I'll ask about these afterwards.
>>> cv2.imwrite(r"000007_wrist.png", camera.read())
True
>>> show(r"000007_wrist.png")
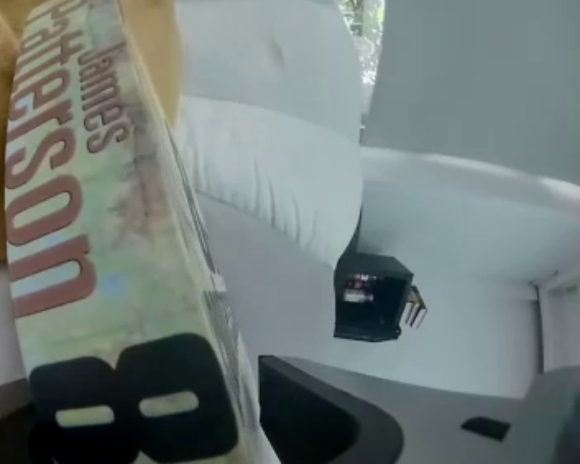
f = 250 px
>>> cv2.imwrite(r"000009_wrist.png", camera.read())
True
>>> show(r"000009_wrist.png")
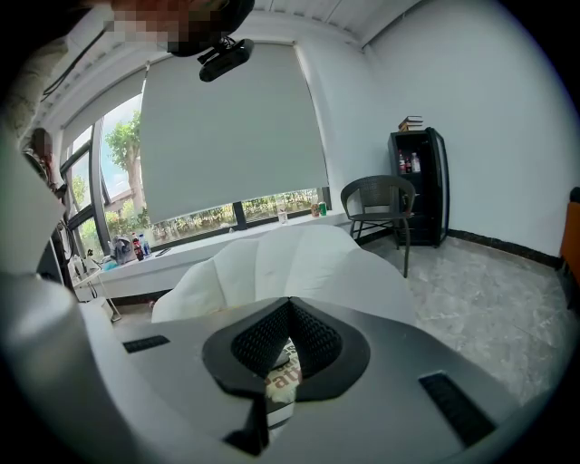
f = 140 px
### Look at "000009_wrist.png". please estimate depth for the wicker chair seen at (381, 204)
About 1.076 meters

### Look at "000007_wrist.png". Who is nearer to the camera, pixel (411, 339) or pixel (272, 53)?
Pixel (272, 53)

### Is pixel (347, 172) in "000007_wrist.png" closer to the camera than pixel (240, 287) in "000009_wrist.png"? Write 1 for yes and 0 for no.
1

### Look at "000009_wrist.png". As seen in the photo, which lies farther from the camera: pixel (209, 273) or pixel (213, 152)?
Pixel (213, 152)

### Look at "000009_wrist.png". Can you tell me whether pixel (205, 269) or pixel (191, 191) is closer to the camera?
Pixel (205, 269)

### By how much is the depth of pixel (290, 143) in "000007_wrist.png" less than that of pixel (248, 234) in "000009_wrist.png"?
0.703 meters

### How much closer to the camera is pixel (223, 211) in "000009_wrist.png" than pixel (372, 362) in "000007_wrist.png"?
0.657 meters

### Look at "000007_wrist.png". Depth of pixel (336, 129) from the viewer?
About 0.435 meters

